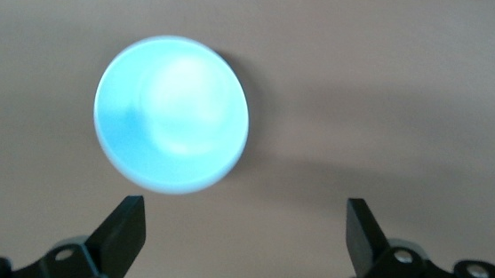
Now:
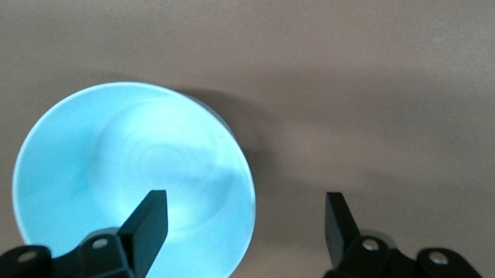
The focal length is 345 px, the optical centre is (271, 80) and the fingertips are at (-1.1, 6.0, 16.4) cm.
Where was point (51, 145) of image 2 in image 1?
[113, 90]
